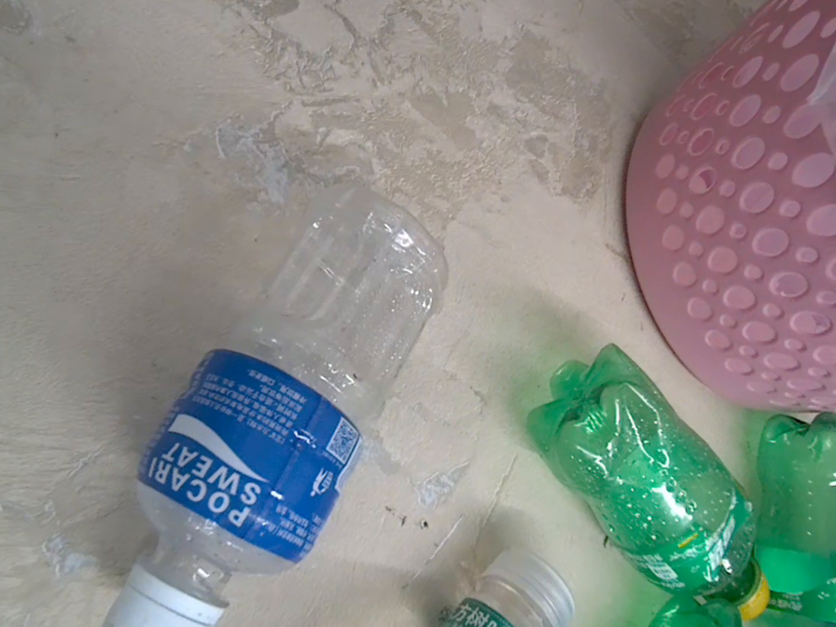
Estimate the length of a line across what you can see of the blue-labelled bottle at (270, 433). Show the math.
Actual span ≈ 5.7 cm
Edge pixels: (189, 386), (345, 477)
Apparent span = sqrt((345 - 189)^2 + (477 - 386)^2) = 181 px
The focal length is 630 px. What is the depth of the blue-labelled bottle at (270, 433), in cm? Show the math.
Depth = focal length * actual span / apparent span = 630 * 5.7 / 181 = 19.8 cm
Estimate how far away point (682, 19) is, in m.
0.406
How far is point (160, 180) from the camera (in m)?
0.252
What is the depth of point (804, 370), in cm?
30.2
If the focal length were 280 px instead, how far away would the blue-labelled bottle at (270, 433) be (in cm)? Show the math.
Depth = focal length * actual span / apparent span = 280 * 5.7 / 181 = 8.8 cm
